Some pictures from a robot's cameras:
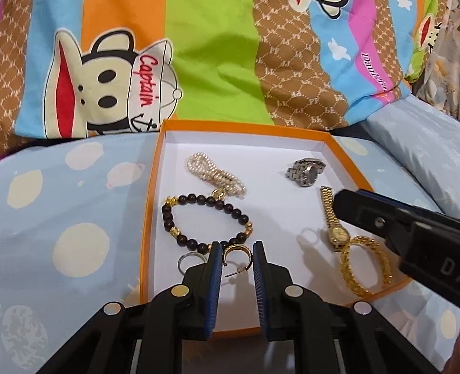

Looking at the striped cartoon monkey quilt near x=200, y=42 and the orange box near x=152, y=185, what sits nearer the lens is the orange box.
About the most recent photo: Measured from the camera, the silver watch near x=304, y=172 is 22.5 centimeters away.
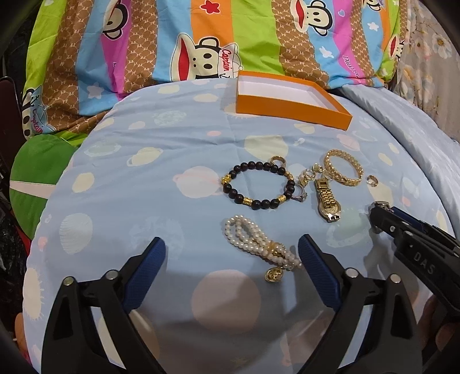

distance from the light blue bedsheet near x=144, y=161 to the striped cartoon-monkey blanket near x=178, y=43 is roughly 43.7 centimeters
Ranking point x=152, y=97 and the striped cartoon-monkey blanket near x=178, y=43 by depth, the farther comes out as the striped cartoon-monkey blanket near x=178, y=43.
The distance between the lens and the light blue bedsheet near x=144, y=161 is 18.6 centimeters.
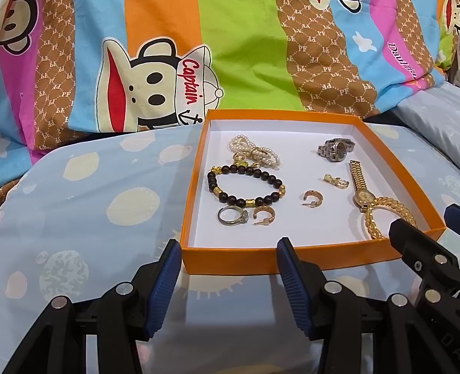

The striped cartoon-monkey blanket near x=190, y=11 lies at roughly 32.1 centimeters from the camera.
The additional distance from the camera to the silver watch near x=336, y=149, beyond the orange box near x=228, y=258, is 11.0 centimeters.
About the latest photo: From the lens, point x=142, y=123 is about 34.5 centimeters away.
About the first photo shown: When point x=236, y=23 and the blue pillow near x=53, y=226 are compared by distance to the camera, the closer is the blue pillow near x=53, y=226.
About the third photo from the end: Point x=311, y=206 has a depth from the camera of 21.1 centimeters.
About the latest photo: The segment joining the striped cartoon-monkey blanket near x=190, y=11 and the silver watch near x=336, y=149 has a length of 33.3 centimeters.
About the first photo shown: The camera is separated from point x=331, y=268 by 16.2 centimeters.
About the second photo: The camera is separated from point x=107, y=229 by 12.8 centimeters.
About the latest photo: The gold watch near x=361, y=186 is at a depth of 21.2 centimeters.
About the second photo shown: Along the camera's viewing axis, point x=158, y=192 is 15.9 centimeters out.
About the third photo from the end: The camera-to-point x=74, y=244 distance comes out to 14.2 centimeters.
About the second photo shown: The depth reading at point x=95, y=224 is 13.0 centimeters.
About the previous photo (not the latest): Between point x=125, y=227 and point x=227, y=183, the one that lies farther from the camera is point x=227, y=183.
